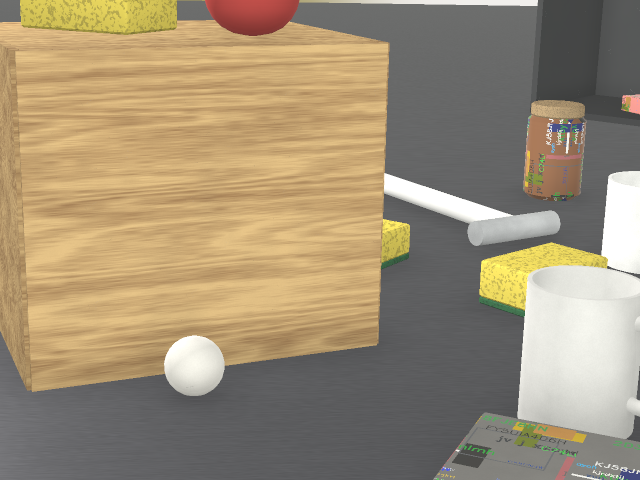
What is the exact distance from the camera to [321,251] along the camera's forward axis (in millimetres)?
867

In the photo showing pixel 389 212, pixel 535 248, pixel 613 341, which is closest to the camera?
pixel 613 341

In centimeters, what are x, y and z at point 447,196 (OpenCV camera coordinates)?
(15.0, -5.1, 132.4)

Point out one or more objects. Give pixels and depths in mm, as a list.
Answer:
- ball [194,365]: 779 mm

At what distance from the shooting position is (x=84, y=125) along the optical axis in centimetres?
77.0

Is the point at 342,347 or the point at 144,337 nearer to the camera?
the point at 144,337

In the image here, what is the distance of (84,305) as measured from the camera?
80.2 centimetres

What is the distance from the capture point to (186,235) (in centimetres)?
82.0

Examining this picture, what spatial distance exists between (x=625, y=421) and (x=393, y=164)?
920 mm

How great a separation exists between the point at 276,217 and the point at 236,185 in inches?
1.64

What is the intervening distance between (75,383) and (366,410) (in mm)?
213

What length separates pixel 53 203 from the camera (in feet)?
2.541

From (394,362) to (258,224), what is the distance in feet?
0.501

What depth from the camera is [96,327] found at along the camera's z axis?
2.657 feet

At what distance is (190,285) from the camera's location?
0.831 meters

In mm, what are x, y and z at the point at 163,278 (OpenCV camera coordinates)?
(-114, 28, 821)

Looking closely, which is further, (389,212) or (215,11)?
(389,212)

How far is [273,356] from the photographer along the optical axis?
2.866 ft
